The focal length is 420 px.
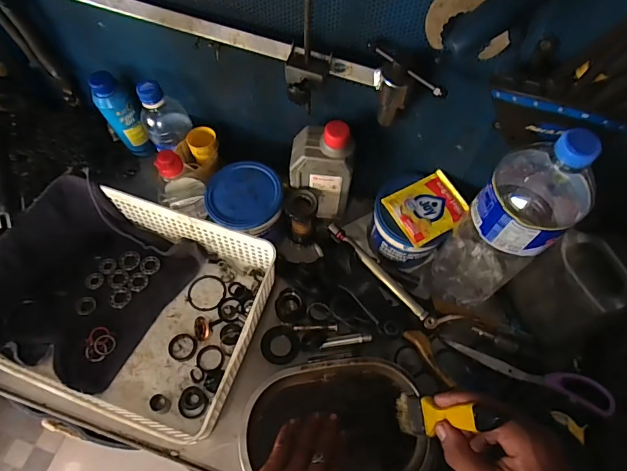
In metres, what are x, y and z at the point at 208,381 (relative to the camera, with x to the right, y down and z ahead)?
(-0.129, 0.180, 0.518)

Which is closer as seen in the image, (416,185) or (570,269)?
(570,269)

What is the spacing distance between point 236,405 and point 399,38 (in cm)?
46.0

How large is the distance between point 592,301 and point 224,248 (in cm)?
44.3

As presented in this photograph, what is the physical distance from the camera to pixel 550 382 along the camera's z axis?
1.648ft

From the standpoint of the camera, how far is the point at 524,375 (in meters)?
0.519

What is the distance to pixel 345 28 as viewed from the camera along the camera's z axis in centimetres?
43.3

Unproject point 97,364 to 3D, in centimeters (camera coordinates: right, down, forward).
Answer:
(-27.2, 16.2, 52.8)

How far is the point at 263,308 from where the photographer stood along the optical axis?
0.561 metres

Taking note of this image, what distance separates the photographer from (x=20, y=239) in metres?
0.540

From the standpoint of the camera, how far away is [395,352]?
1.836ft

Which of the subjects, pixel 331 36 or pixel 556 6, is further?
pixel 331 36

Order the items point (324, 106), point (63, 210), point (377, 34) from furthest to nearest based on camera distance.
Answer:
1. point (63, 210)
2. point (324, 106)
3. point (377, 34)

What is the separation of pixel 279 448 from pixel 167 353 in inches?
7.62

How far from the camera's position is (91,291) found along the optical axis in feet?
1.879

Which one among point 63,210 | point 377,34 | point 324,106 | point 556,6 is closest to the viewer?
point 556,6

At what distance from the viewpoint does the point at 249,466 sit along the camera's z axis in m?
0.466

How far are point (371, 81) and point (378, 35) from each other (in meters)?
0.045

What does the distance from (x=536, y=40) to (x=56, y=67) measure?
0.618 meters

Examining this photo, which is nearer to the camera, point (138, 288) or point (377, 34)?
point (377, 34)

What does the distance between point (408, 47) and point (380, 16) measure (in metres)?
0.041

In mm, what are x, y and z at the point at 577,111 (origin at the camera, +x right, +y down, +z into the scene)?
(232, -109, 368)

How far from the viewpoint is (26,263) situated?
54.9cm
